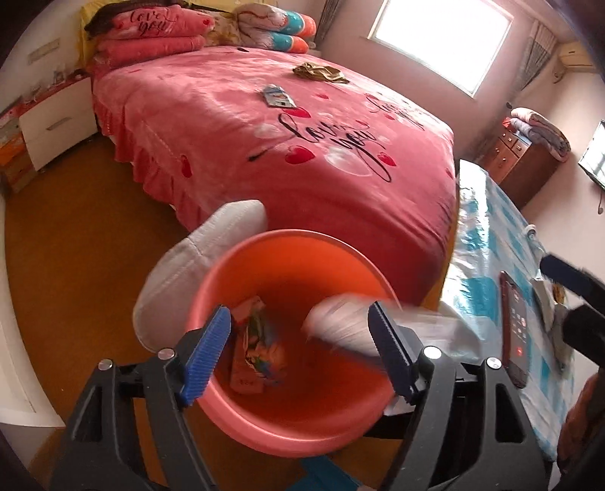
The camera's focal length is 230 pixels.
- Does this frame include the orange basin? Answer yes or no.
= yes
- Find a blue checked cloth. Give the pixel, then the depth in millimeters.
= [484, 264], 203 mm
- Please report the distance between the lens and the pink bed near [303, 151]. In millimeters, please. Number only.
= 393
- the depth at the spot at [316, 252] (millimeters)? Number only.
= 268
